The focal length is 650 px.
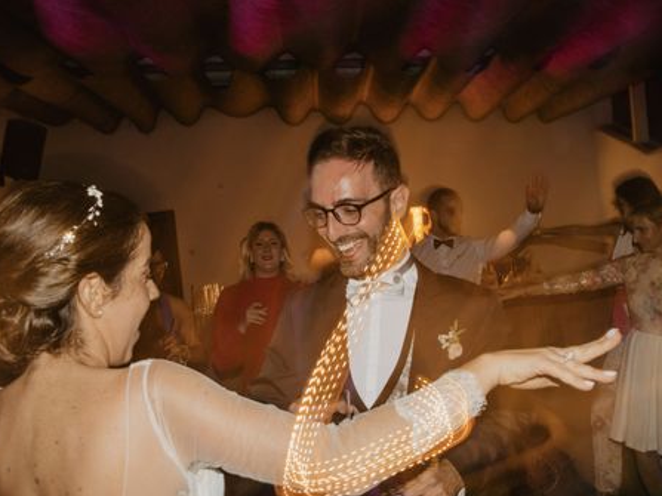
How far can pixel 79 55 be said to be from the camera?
5.15 metres

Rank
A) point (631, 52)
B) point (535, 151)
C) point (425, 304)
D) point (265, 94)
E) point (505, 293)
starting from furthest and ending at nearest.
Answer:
point (535, 151), point (265, 94), point (631, 52), point (505, 293), point (425, 304)

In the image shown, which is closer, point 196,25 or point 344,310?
point 344,310

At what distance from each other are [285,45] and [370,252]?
3.82 meters

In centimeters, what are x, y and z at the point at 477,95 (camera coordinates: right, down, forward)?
(176, -183, 806)

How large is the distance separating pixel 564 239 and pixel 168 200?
18.6 feet

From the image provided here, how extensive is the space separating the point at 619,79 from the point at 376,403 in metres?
6.76

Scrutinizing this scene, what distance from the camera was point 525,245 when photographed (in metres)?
8.22

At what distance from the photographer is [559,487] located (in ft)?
16.6

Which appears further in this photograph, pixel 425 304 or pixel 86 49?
pixel 86 49

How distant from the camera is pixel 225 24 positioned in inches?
213

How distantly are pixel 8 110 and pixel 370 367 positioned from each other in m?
7.69

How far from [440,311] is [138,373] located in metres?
1.14

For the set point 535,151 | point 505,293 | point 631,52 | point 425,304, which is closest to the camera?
point 425,304

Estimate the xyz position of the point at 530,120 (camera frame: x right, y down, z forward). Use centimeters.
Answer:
(285, -181, 962)

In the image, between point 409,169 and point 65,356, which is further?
point 409,169

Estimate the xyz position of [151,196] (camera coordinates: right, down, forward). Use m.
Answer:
(-2.55, -0.73, 9.15)

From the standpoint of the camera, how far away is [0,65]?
6.11 metres

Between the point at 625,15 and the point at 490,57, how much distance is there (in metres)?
2.49

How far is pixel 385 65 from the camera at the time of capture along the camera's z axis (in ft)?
21.2

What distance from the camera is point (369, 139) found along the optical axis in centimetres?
234

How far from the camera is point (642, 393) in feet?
13.2

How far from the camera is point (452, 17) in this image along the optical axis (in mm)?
5345
